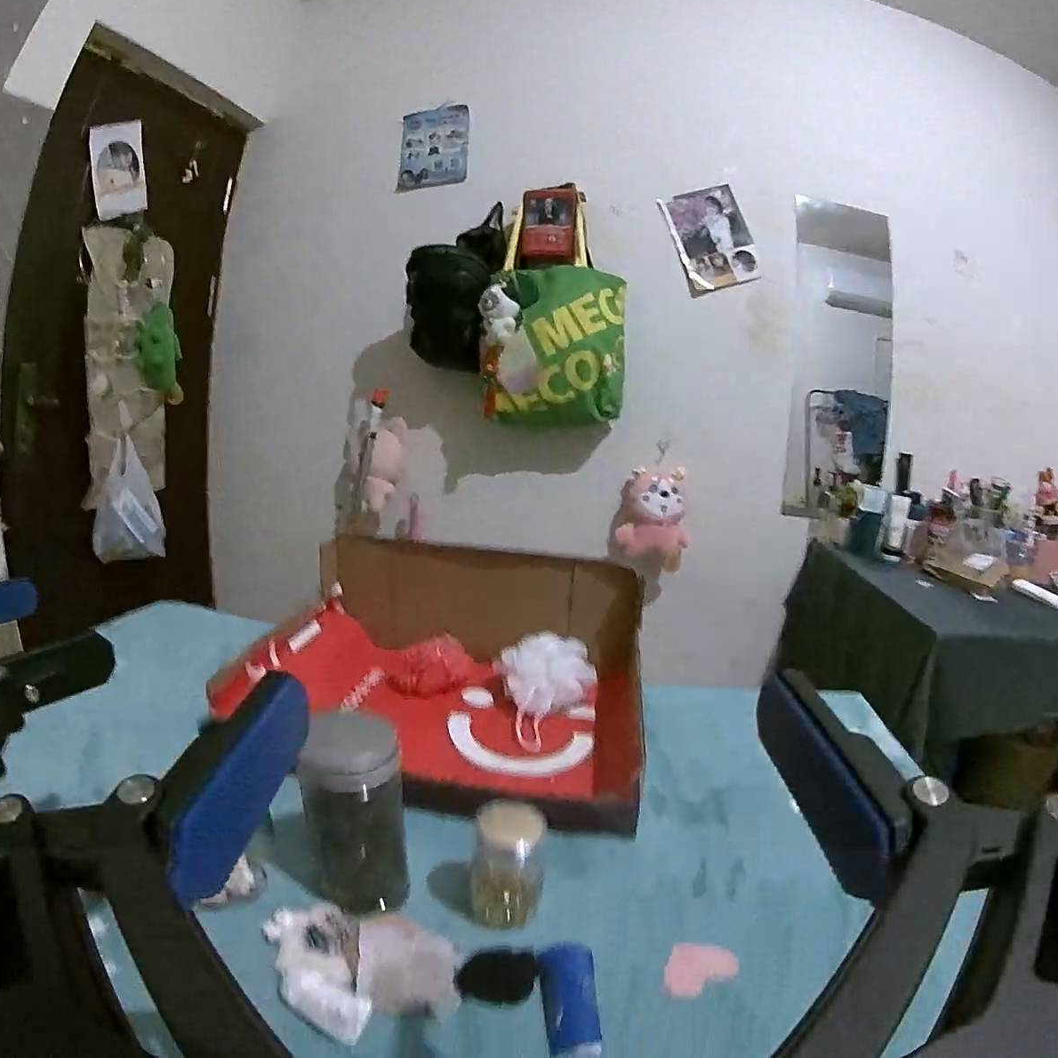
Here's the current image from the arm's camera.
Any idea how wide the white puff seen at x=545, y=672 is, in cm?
8.8 centimeters
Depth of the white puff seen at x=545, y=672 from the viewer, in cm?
51.4 centimeters
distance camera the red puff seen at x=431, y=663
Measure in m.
0.517 meters
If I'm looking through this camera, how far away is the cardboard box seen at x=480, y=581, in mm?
594 millimeters
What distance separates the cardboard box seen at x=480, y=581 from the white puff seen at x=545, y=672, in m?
0.133 meters
